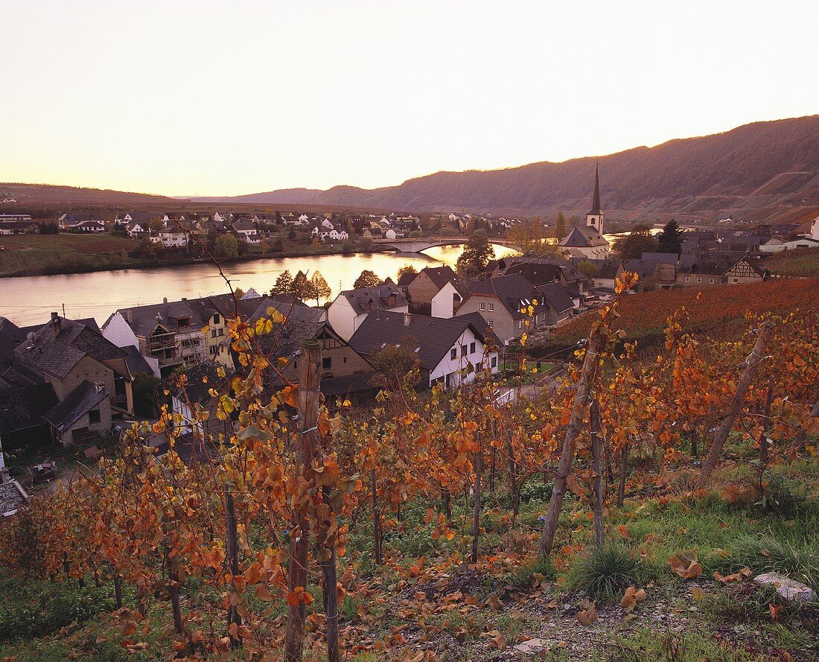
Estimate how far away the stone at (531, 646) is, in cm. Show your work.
Endpoints: (514, 648), (549, 643)
True size: about 25.3 cm
Size in pixels = sqrt((549 - 514)^2 + (648 - 643)^2) = 35 px
Focal length: about 540 px
Distance = focal length * true size / size in pixels = 540 * 25.3 / 35 = 390.3 cm
